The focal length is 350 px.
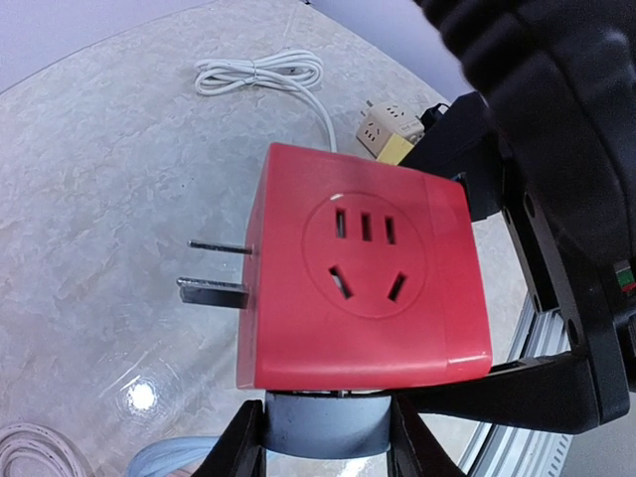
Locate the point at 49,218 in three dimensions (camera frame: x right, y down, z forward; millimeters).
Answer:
(-262, -21, 270)

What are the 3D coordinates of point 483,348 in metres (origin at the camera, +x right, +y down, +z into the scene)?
(0.039, 0.026, 0.075)

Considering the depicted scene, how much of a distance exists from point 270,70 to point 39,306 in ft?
1.309

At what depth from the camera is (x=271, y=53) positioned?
1.590ft

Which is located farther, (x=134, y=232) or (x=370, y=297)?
(x=134, y=232)

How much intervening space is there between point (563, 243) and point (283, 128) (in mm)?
380

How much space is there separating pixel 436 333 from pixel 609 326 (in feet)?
0.150

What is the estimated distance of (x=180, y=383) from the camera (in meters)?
0.251

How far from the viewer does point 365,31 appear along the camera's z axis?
65.6 cm

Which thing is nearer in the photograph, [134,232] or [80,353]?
[80,353]

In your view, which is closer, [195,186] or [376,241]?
[376,241]

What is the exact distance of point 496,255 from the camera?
431mm

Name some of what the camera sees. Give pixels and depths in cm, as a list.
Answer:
- pale marbled tabletop (99, 148): 32.2 cm
- grey round plug (323, 418): 7.2 cm
- red plastic cube socket adapter (362, 287): 7.5 cm

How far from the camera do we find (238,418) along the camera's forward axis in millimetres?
80

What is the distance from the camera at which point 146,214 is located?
1.010 feet

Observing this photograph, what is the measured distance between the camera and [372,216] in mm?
83

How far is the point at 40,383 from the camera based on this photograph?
0.207 meters

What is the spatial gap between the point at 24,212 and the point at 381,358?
365mm
